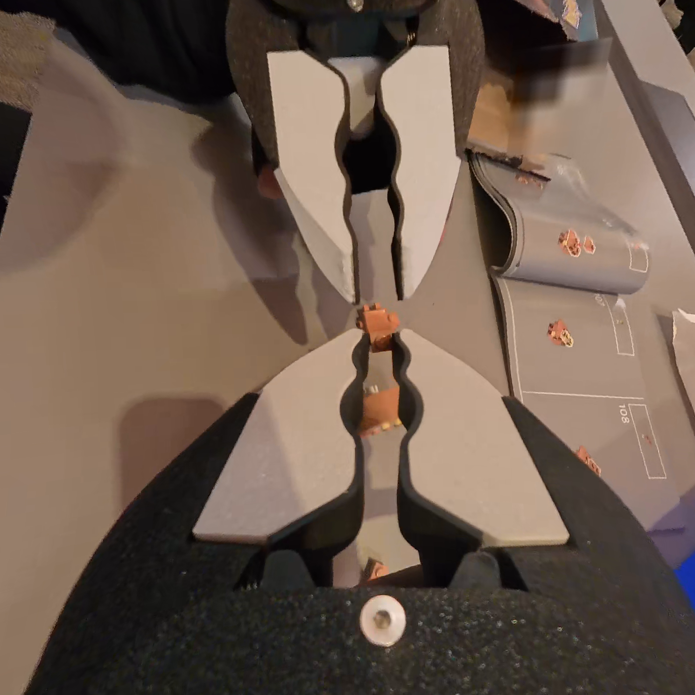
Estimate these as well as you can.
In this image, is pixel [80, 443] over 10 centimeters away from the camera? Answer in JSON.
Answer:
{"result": true}
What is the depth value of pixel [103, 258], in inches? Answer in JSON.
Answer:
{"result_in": 8.9}
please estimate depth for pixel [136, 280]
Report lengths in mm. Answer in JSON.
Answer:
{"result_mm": 224}
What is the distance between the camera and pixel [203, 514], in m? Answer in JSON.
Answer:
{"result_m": 0.068}
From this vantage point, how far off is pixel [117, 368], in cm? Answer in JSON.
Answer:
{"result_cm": 20.4}
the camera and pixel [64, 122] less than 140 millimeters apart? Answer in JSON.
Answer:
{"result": false}
